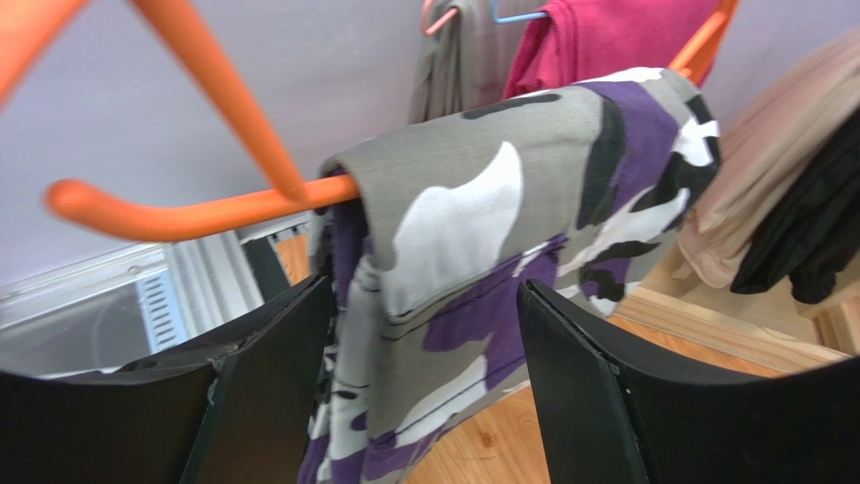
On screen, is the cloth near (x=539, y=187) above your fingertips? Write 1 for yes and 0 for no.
1
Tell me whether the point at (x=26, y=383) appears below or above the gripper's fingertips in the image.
below
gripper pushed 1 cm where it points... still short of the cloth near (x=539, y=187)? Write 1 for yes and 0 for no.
1
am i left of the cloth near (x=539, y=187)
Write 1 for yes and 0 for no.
1
